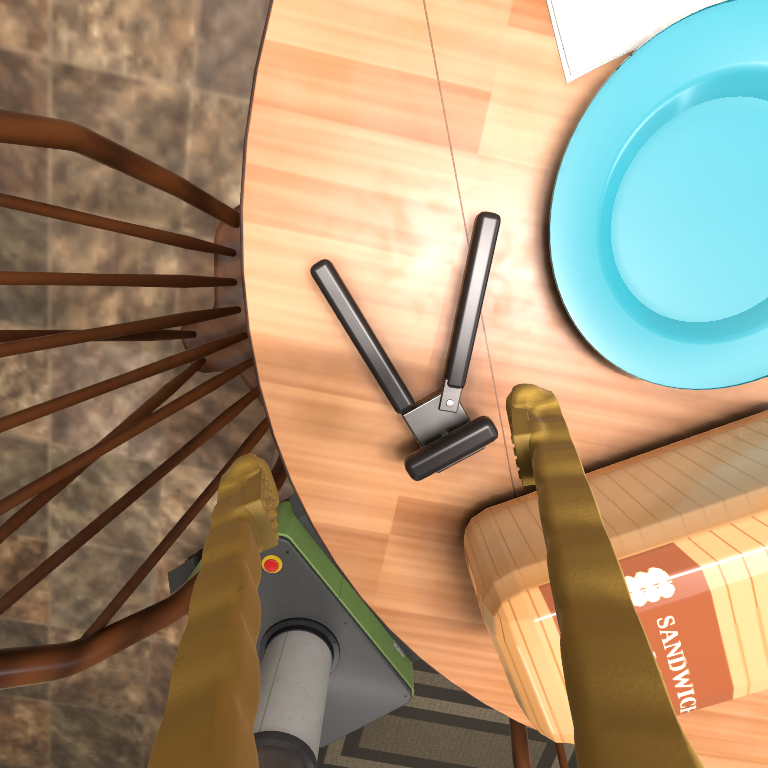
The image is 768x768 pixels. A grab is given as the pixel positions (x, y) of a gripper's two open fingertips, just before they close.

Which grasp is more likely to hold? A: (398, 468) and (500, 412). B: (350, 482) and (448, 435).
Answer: A

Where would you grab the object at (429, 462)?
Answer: [[395, 460], [499, 418]]

